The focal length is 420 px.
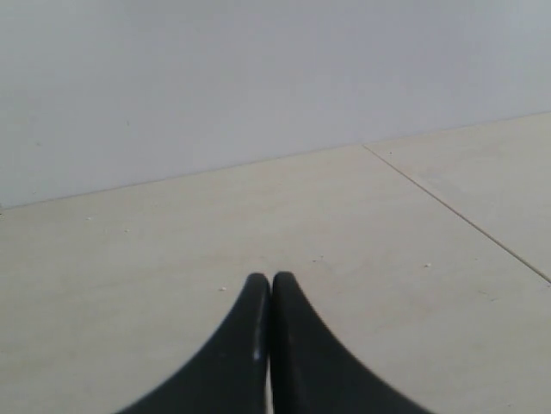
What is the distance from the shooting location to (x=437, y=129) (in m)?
0.78

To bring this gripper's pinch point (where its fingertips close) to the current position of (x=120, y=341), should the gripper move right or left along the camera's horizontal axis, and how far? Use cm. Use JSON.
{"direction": "left", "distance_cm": 13.7}

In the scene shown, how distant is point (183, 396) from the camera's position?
0.06 meters

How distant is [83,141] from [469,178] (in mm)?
556

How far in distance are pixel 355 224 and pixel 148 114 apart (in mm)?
339

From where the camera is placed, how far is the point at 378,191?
0.59m

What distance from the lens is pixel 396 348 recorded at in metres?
0.35

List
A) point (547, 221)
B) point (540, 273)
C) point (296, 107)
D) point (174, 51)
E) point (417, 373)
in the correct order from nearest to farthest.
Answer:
point (417, 373) < point (540, 273) < point (547, 221) < point (174, 51) < point (296, 107)

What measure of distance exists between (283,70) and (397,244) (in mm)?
322

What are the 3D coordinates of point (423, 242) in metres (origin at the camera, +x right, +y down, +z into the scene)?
(0.167, 0.059, 0.479)

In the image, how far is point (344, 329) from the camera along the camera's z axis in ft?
1.23

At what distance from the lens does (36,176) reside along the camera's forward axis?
623 millimetres

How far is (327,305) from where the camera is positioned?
401mm

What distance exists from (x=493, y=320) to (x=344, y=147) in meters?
0.43

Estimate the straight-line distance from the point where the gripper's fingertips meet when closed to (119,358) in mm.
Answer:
300

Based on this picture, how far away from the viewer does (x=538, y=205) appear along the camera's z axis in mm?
530

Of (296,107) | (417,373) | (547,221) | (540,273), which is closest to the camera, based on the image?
(417,373)

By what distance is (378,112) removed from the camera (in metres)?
0.73

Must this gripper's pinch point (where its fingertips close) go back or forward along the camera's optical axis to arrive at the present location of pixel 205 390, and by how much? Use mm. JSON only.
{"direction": "back", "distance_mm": 55}

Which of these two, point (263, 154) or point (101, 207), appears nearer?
point (101, 207)

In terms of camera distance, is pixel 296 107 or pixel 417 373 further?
pixel 296 107

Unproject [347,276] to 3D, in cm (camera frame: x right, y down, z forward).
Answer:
(7.5, 8.9, 43.7)

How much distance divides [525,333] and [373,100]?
17.84 inches

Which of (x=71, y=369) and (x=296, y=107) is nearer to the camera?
(x=71, y=369)

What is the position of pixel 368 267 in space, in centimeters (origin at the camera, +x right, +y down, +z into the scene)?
(9.9, 8.2, 44.7)

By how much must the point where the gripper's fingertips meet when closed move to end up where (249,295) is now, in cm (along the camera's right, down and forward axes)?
(-0.5, -0.7, -1.9)

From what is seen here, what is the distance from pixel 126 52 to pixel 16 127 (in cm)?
18.2
